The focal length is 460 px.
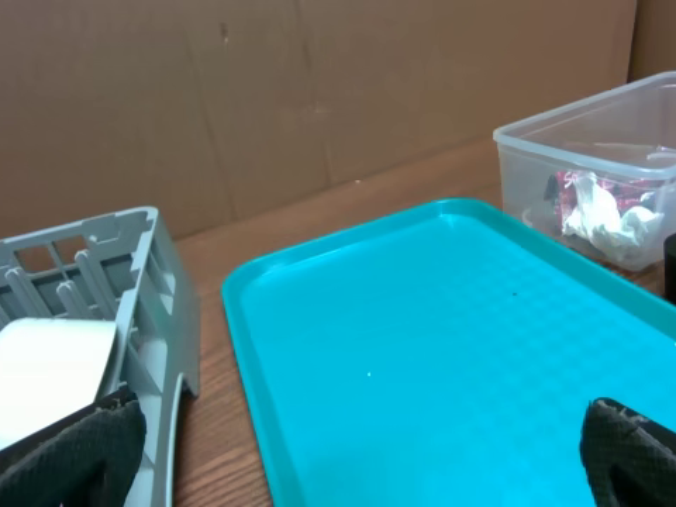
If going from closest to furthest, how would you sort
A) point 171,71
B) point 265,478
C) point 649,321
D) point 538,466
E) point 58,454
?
point 58,454, point 538,466, point 265,478, point 649,321, point 171,71

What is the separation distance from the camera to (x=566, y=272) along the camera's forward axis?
0.395m

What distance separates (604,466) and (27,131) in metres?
0.586

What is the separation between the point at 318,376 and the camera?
0.343 metres

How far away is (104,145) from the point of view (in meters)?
0.534

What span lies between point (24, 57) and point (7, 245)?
197mm

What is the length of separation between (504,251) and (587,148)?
8.38 inches

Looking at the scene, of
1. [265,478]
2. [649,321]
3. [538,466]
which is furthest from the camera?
[649,321]

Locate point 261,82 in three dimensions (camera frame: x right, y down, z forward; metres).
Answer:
(-0.096, -0.216, 0.582)

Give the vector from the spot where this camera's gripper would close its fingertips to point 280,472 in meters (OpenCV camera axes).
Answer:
(-0.038, 0.093, 0.172)

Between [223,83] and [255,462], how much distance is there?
0.442m

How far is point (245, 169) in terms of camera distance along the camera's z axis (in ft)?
2.021

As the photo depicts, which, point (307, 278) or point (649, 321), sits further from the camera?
point (307, 278)

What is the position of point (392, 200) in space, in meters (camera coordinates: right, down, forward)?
(0.073, -0.070, 0.606)

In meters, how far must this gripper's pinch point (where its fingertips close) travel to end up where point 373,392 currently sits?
0.234

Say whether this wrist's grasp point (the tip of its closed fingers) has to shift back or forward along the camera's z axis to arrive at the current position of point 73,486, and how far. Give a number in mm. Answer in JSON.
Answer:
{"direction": "back", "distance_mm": 18}

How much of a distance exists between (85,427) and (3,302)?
1.488 ft

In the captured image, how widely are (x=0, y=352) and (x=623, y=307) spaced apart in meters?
0.401

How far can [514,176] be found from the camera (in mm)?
452

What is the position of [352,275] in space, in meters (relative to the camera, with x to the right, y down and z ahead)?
(0.015, 0.022, 0.456)

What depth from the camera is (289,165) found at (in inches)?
25.21

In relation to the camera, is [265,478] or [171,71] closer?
[265,478]

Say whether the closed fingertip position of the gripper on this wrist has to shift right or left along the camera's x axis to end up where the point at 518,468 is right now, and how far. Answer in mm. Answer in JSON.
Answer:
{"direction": "right", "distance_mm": 97}

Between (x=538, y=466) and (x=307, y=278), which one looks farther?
(x=307, y=278)

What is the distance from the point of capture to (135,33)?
50.5 cm

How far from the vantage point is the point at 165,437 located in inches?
10.18

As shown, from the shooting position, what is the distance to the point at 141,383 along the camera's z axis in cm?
26.5
